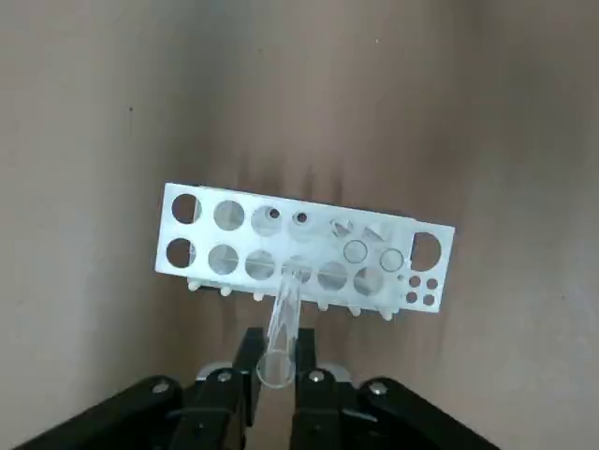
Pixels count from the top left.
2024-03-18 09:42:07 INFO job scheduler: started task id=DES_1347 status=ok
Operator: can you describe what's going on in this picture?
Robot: a black gripper is holding a clear tube, with a white rack full of round holes just beyond it. everything is seen from above against a plain brownish surface.
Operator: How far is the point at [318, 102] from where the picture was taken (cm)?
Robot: 35.9 centimetres
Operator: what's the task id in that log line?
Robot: DES_1347
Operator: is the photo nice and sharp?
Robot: not really, it's a bit soft and low on fine detail.
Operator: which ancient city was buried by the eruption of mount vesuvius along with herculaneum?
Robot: that was pompeii, buried in 79 ad.
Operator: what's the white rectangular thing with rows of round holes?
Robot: it looks like a test tube rack.
